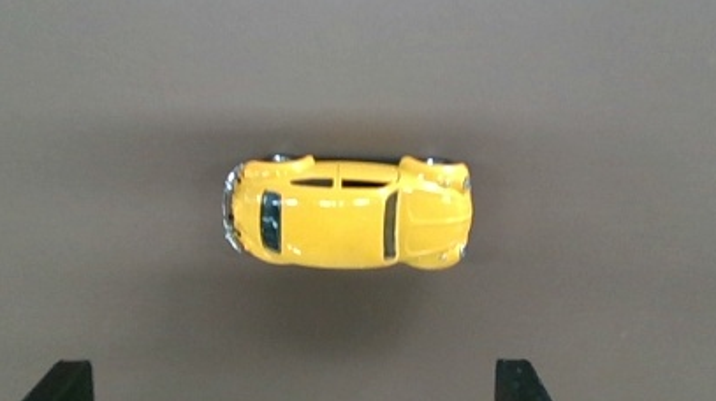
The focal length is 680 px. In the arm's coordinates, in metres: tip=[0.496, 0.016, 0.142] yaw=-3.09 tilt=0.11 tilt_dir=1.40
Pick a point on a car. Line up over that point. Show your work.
Car: pixel (347, 211)
Going straight down, the gripper lands at: (320, 214)
Offset right in the picture: about 0.010 m
Offset up in the picture: about 0.000 m
Picture right, in the arm's axes = (cos(yaw), sin(yaw)) = (cos(-3.09), sin(-3.09)) = (-0.999, -0.052)
Picture up, in the arm's axes = (-sin(yaw), cos(yaw)) = (0.052, -0.999)
Move = offset right * picture right + offset up * picture up = 0.010 * (-0.999, -0.052) + 0.000 * (0.052, -0.999) = (-0.010, -0.001) m
Goal = tip + move = (0.496, 0.016) + (-0.010, -0.001) = (0.486, 0.015) m
Length of the move = sqrt((-0.010)^2 + (-0.001)^2) = 0.010 m
Lined up before the move (within 0.02 m)? 0.010 < 0.02, so yes
